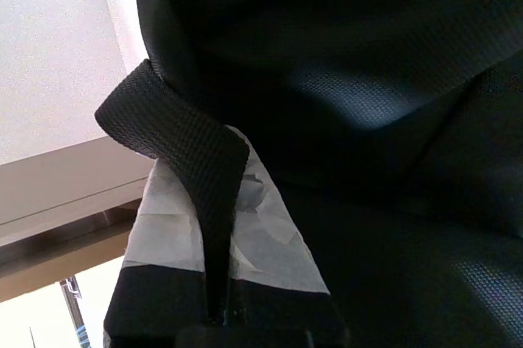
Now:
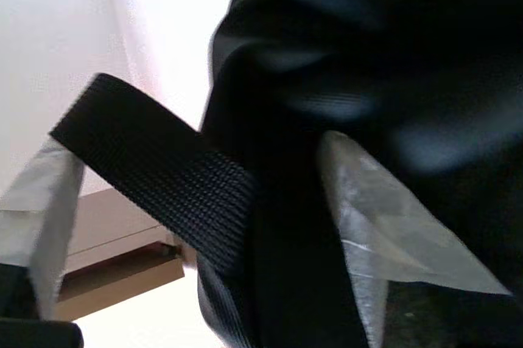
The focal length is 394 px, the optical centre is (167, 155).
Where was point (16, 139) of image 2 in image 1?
out of view
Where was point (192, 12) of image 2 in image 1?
out of view
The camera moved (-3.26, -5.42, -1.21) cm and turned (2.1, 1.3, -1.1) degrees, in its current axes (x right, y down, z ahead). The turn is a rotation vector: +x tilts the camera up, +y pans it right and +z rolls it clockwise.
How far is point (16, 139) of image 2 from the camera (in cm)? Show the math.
Same point in image 1: out of view, so can't triangulate
Depth by eye ~ 57.7 cm
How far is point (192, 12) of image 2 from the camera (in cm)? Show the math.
Same point in image 1: out of view, so can't triangulate
Depth by eye ~ 40.7 cm
